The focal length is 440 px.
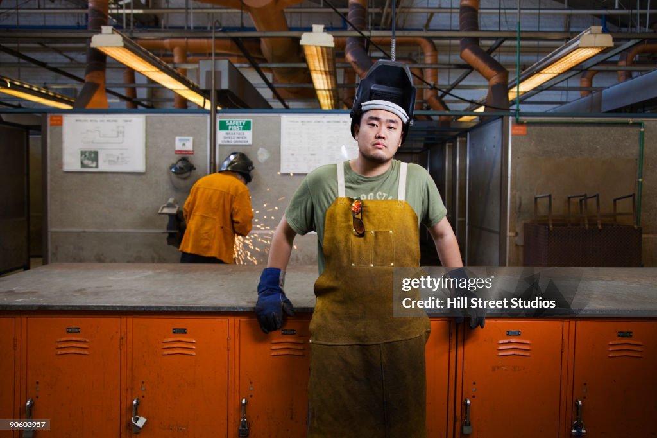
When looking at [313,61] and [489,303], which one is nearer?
[489,303]

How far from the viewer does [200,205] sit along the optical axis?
360 centimetres

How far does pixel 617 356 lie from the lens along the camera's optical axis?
2020mm

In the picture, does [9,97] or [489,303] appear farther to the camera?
[9,97]

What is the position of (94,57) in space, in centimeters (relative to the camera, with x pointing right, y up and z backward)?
(-317, 219, -598)

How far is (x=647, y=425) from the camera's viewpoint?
2.04 meters

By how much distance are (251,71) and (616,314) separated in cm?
1020

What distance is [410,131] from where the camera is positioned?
6.70m

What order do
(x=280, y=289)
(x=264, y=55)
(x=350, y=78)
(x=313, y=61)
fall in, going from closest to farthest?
1. (x=280, y=289)
2. (x=313, y=61)
3. (x=264, y=55)
4. (x=350, y=78)

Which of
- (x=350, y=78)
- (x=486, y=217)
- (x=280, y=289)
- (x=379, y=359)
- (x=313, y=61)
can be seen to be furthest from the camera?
(x=350, y=78)

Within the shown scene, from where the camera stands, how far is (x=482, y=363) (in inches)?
80.4

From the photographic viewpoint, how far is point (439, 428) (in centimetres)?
204

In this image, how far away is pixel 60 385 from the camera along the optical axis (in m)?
2.05

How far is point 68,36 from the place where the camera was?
5234 millimetres

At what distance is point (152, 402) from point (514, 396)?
1681 mm

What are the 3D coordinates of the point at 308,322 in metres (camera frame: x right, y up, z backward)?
(-0.09, -0.48, -2.04)

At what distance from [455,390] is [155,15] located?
961 cm

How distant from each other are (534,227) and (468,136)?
233 cm

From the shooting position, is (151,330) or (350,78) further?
(350,78)

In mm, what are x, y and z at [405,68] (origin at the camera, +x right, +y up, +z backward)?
(306, 596, -1748)

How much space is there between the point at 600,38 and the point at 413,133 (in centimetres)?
329

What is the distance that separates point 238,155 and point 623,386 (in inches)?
126

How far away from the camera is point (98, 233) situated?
4.39 m
